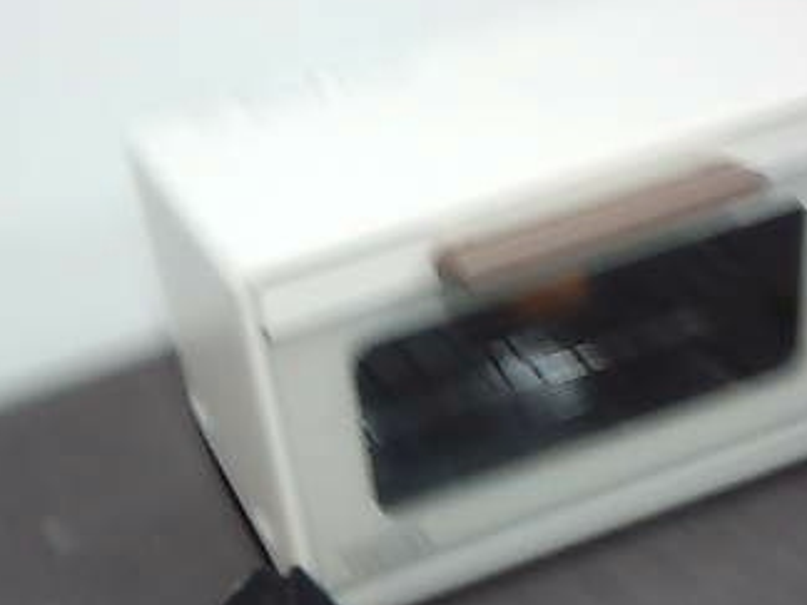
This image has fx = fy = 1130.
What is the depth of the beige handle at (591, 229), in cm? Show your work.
Physical size: about 13.8 cm
Opposite edges: (441, 275), (763, 178)
Size in pixels = sqrt((763 - 441)^2 + (275 - 178)^2) = 336 px
Distance = focal length * physical size / size in pixels = 1130 * 13.8 / 336 = 46.4 cm
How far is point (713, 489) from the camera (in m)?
0.578
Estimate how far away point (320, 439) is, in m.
0.474
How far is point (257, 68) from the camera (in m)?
0.787
